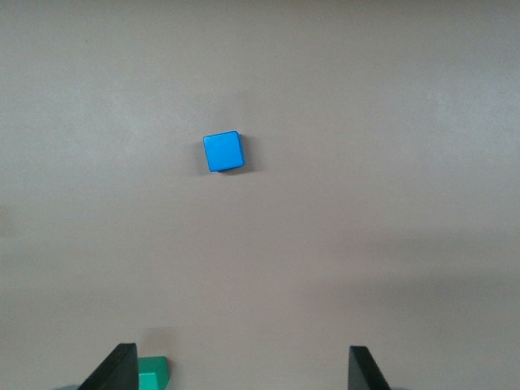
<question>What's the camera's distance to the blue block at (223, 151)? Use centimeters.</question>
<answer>Around 50.4 cm</answer>
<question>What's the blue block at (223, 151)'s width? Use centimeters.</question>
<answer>Around 5.5 cm</answer>
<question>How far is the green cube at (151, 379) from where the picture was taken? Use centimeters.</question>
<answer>Around 56.7 cm</answer>
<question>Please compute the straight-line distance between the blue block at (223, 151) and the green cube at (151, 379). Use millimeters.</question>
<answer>Around 374 mm</answer>
